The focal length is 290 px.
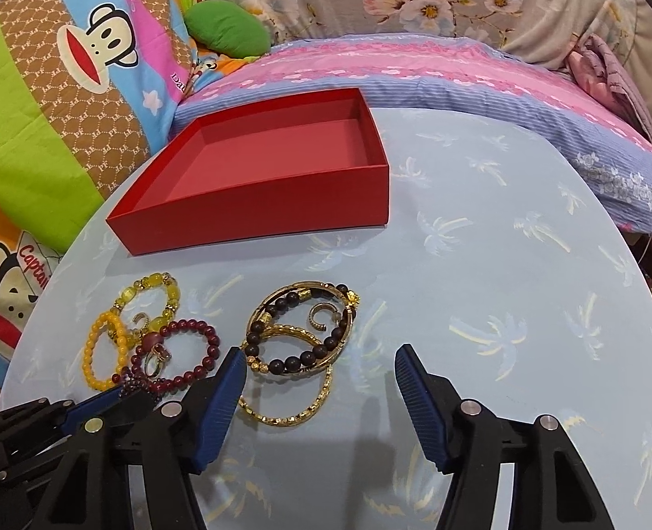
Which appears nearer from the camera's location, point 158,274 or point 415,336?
point 415,336

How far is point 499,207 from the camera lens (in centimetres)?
21.2

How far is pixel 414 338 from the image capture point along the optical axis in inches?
5.94

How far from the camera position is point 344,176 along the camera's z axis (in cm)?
17.7

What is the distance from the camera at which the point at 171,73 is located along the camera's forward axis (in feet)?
1.544

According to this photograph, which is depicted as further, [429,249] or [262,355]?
[429,249]

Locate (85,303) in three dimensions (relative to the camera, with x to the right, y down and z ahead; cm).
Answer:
(-23.5, 3.3, 20.5)

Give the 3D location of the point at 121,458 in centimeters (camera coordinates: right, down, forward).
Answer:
(-5.7, 5.2, 5.0)

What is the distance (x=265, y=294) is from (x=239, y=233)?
61 mm

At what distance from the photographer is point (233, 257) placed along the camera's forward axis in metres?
0.211

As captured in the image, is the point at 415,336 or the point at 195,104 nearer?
the point at 415,336

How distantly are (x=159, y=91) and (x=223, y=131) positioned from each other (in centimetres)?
25.1

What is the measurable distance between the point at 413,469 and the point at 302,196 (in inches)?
6.87

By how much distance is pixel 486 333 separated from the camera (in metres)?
0.144

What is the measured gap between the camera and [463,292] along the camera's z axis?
16.4cm

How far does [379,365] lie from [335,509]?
0.079 m

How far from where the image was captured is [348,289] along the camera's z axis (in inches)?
6.85

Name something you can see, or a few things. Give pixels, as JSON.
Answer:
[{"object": "dark bead bracelet", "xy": [301, 363]}]
